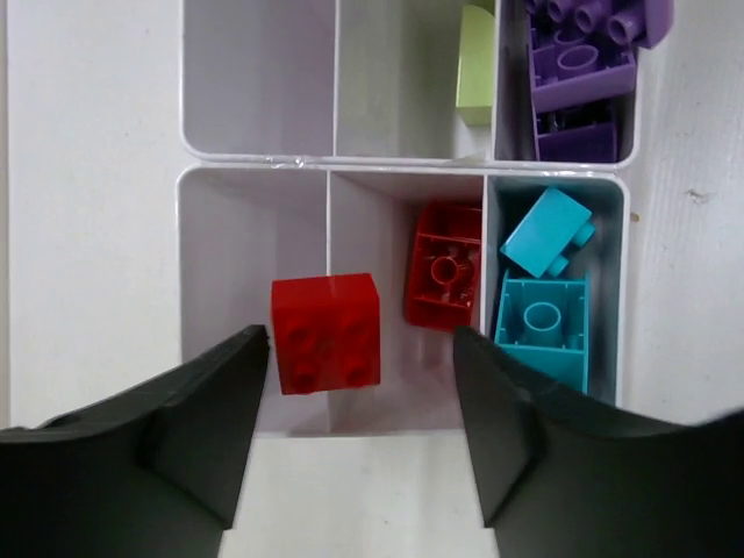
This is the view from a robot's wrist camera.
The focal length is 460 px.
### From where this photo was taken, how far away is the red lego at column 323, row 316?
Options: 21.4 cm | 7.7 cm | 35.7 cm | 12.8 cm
12.8 cm

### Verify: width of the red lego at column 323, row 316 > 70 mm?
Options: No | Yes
No

